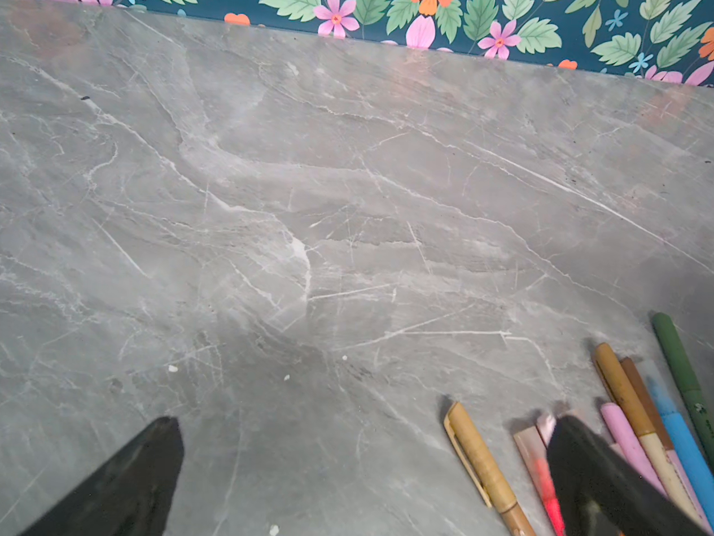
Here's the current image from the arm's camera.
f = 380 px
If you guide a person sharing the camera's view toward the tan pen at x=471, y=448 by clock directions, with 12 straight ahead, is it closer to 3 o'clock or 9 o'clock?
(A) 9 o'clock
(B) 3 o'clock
B
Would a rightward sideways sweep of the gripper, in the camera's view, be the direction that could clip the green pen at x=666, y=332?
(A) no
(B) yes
B
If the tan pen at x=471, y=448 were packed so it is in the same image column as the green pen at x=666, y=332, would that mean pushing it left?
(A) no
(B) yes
A
